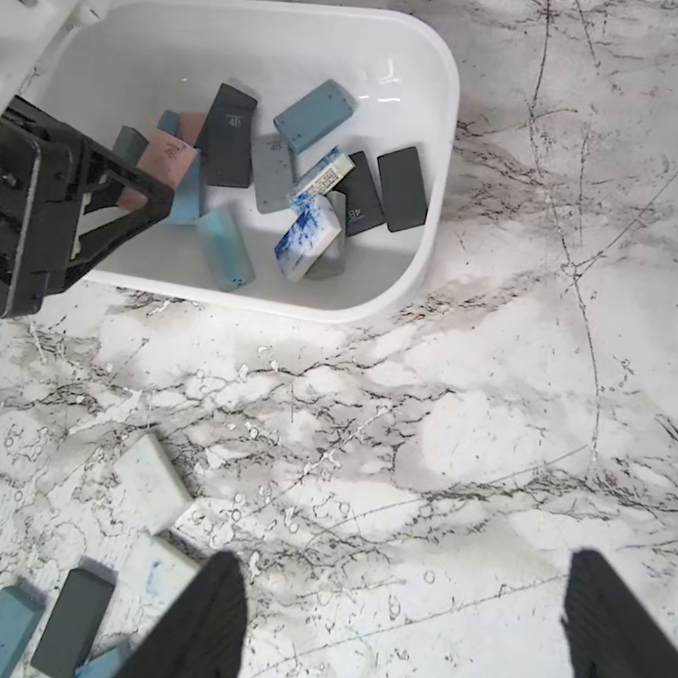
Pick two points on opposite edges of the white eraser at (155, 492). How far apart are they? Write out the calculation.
Actual size ~ 4.8 cm
Endpoints: (128, 448), (174, 524)
Apparent size = sqrt((174 - 128)**2 + (524 - 448)**2) = 89 px
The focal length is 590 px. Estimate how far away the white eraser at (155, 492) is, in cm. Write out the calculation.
Distance from the camera = focal length * actual size / apparent size = 590 * 4.8 / 89 = 31.8 cm
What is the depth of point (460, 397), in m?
0.322
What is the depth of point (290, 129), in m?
0.367
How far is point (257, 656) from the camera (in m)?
0.299
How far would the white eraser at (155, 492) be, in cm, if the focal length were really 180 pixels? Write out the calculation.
Distance from the camera = focal length * actual size / apparent size = 180 * 4.8 / 89 = 9.7 cm
